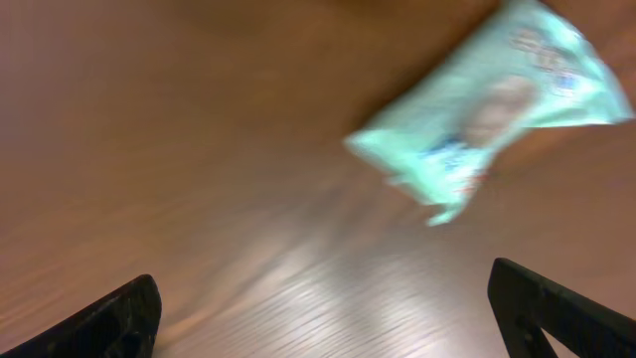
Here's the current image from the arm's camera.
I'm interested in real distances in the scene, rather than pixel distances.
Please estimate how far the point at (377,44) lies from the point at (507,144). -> About 103 mm.
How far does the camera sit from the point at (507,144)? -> About 202 mm.
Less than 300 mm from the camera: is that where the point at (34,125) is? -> Yes.
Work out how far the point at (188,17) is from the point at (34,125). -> About 132 mm.
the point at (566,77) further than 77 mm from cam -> Yes.
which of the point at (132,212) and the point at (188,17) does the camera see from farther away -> The point at (132,212).
